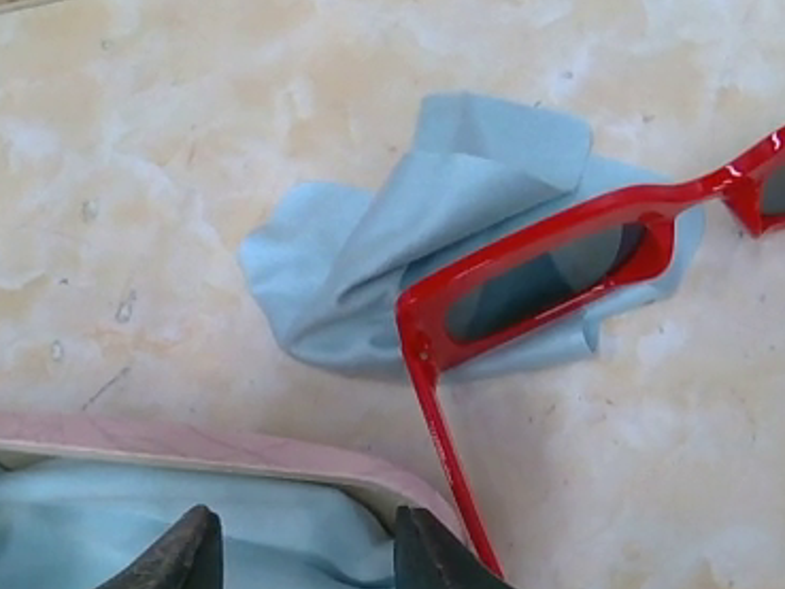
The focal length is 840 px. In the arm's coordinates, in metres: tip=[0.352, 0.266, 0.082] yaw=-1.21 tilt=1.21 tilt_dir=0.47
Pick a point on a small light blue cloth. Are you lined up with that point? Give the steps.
Small light blue cloth: at (488, 169)
Spot straight below the gripper: (355, 552)
Error right in the image ≈ 0.033 m
Error up in the image ≈ 0.093 m
Image right, in the arm's axes = (cos(yaw), sin(yaw)) = (cos(-1.21), sin(-1.21)) = (0.353, -0.936)
Image up, in the arm's axes = (-sin(yaw), cos(yaw)) = (0.936, 0.353)
Move = error right × image right + error up × image up = 0.033 × (0.353, -0.936) + 0.093 × (0.936, 0.353) = (0.099, 0.002) m
Target = tip + move = (0.352, 0.266) + (0.099, 0.002) = (0.451, 0.268) m
Length of the move = √(0.099² + 0.002²) = 0.099 m
Lined up (within 0.02 m)? 0.099 ≥ 0.02, so no
